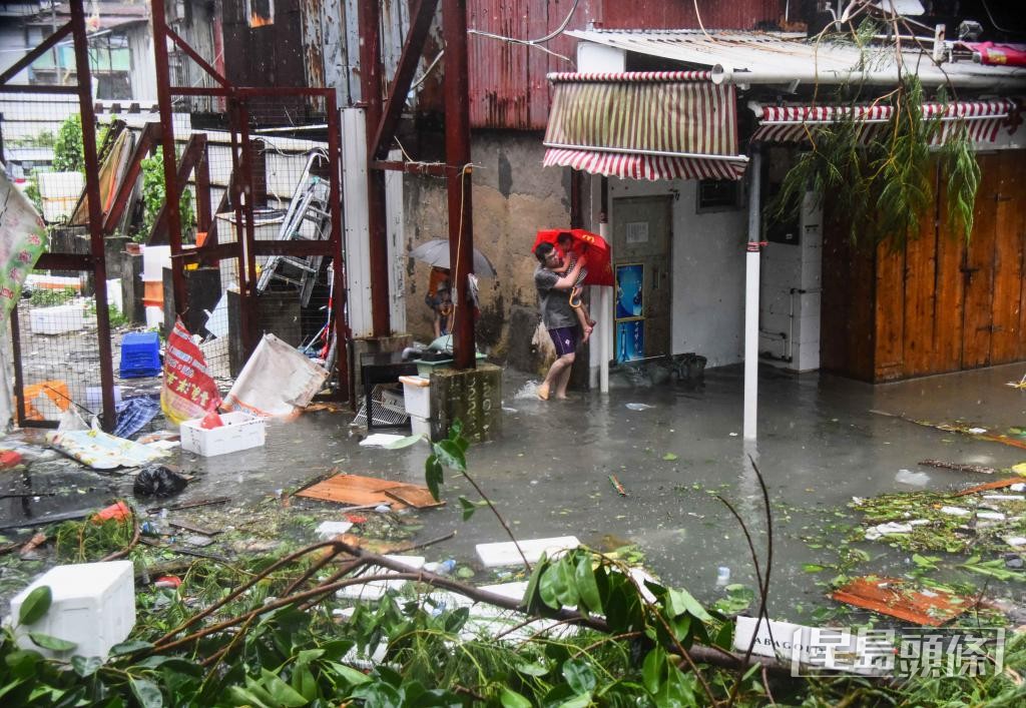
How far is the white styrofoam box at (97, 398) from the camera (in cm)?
1111.7
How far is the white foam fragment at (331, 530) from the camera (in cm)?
760.5
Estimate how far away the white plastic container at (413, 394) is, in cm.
993.0
